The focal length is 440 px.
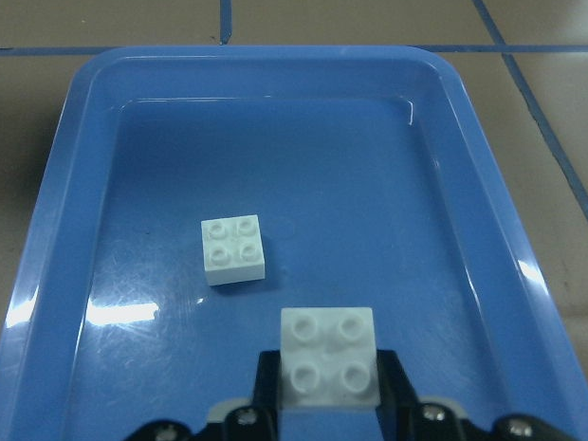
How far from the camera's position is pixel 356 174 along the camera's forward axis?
29.7cm

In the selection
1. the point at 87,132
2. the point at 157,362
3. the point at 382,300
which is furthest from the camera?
the point at 87,132

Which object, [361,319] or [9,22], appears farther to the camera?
[9,22]

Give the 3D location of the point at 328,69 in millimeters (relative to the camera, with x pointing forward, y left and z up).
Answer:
(323, -25, 111)

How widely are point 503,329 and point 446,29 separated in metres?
0.281

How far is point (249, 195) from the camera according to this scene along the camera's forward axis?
0.283 meters

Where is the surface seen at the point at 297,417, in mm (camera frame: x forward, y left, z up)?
(213, -2, -95)

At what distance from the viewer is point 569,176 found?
1.007 feet

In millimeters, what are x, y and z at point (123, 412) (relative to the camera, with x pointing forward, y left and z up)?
(211, 81, -92)

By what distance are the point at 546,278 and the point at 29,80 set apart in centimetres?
38.5

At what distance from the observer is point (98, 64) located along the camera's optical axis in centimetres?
30.1

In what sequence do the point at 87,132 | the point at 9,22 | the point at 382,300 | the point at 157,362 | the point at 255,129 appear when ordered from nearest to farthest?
1. the point at 157,362
2. the point at 382,300
3. the point at 87,132
4. the point at 255,129
5. the point at 9,22

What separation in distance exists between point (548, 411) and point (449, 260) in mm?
93

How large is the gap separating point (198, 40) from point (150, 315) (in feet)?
0.788

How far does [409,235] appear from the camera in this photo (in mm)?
272

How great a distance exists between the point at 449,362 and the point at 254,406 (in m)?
0.149

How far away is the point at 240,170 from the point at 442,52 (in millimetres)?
212

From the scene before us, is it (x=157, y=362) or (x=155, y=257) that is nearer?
(x=157, y=362)

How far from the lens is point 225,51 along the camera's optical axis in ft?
1.028

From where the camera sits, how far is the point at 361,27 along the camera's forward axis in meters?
0.389

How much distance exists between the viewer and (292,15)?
394mm

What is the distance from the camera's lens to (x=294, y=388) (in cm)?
14.1

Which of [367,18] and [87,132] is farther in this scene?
[367,18]
